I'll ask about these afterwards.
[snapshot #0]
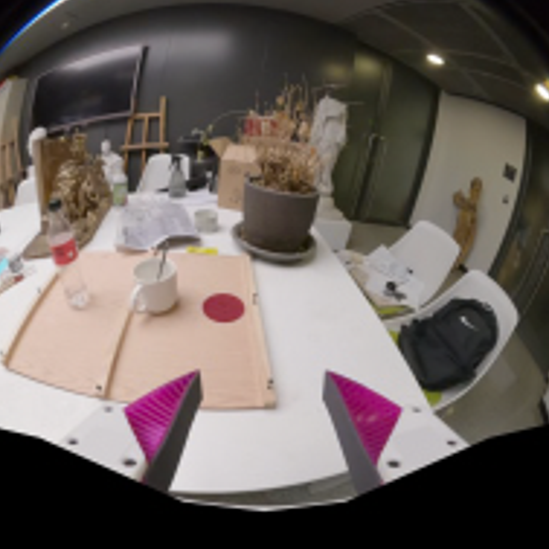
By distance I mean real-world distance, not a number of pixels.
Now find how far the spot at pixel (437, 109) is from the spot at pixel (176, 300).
452.7 cm
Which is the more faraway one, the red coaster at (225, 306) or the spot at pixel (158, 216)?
The spot at pixel (158, 216)
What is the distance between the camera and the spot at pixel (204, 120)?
215.2 cm
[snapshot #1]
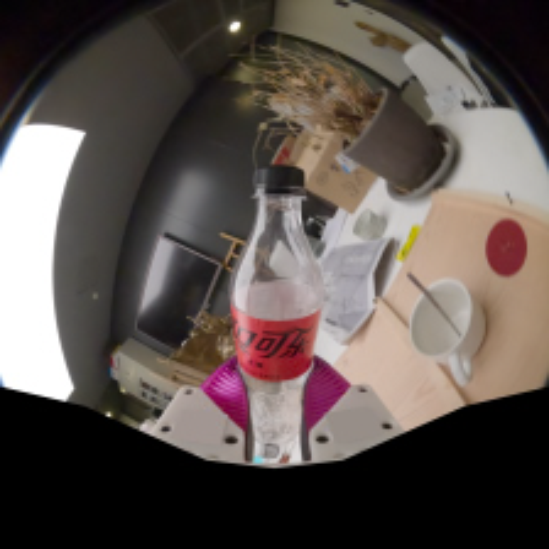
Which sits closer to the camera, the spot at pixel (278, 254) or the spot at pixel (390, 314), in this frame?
The spot at pixel (278, 254)
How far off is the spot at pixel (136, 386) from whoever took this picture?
257.9 cm
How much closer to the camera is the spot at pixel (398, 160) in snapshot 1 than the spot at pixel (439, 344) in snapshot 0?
44.1 cm
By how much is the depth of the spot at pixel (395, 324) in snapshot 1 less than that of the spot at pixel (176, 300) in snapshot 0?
16.9 cm
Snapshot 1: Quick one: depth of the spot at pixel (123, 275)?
252.5 cm
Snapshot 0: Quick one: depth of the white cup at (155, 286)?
42.6 cm
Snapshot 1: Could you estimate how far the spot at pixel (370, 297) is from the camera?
42.1 cm
